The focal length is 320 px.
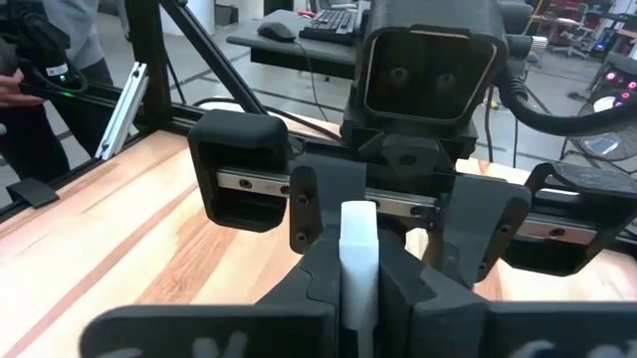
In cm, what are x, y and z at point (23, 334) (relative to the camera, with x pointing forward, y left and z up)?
(25.2, 23.2, -12.1)

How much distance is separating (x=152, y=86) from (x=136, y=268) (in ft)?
1.00

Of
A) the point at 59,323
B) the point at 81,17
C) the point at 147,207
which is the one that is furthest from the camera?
the point at 81,17

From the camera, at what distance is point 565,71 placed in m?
4.20

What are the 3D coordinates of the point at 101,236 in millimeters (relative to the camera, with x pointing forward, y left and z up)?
(341, 232, -59)

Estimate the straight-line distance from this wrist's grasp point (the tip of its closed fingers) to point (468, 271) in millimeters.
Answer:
49

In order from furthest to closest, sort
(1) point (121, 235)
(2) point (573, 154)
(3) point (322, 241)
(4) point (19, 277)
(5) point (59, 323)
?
(2) point (573, 154) → (1) point (121, 235) → (4) point (19, 277) → (5) point (59, 323) → (3) point (322, 241)

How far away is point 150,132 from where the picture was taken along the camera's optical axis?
1.716 ft

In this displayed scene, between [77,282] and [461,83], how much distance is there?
350mm

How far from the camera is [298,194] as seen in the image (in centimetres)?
13.9

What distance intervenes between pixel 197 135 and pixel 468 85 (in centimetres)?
11.3

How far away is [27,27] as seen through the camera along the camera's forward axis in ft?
1.73

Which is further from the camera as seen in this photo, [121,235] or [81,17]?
[81,17]

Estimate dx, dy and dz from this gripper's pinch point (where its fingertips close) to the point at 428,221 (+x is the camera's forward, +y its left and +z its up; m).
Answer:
(0.036, -0.038, 0.000)

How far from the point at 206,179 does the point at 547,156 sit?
10.015 feet

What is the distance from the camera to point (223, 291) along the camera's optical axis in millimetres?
306

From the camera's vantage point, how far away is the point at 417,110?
13.9cm

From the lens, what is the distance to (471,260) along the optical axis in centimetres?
12.1

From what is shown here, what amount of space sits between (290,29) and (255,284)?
2.622 ft

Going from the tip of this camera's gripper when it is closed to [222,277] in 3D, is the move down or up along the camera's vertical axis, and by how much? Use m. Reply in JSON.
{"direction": "down", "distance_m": 0.078}

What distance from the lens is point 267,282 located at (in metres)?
0.32

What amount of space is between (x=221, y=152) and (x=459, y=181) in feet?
0.34

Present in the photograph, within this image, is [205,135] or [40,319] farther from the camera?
[40,319]

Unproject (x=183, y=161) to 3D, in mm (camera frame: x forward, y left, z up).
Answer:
(471, 198, 28)

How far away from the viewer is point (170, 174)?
0.44 meters

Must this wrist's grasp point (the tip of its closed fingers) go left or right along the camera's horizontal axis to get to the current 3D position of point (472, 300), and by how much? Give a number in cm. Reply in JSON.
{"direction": "right", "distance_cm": 1.8}

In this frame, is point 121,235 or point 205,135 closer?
point 205,135
